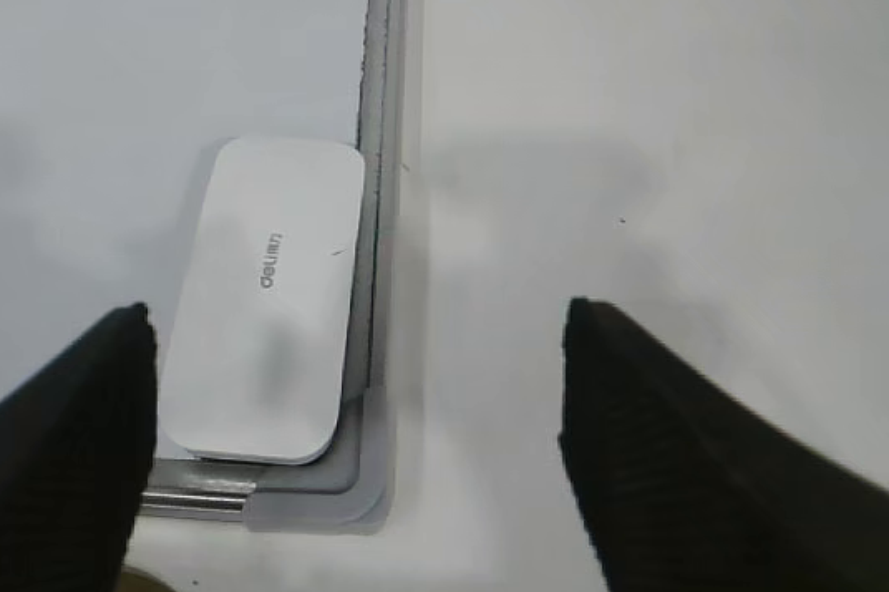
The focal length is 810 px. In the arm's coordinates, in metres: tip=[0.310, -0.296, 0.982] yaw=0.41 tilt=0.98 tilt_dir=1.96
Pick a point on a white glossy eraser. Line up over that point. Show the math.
White glossy eraser: at (251, 380)
Where the gripper would land: (332, 548)
Error right in the image ≈ -0.029 m
Error up in the image ≈ 0.047 m
Image right, in the arm's axes = (cos(yaw), sin(yaw)) = (cos(0.41), sin(0.41)) = (0.917, 0.399)
Image up, in the arm's axes = (-sin(yaw), cos(yaw)) = (-0.399, 0.917)
Move = error right × image right + error up × image up = -0.029 × (0.917, 0.399) + 0.047 × (-0.399, 0.917) = (-0.045, 0.032) m
New position = tip + move = (0.310, -0.296) + (-0.045, 0.032) = (0.265, -0.264) m
Length of the move = √((-0.045)² + 0.032²) = 0.055 m
Lined up before the move (within 0.02 m)? 0.055 ≥ 0.02, so no
